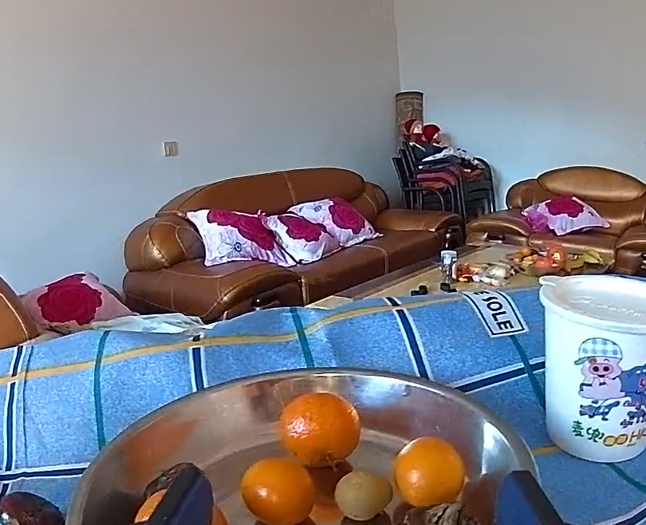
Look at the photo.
the steel bowl seen at column 92, row 518 depth (from camera): 0.20 m
the surface at column 415, row 223 camera depth: 3.46 m
camera depth of the surface at column 633, row 481: 0.22 m
camera-to-surface at column 222, row 110 distance: 3.09 m
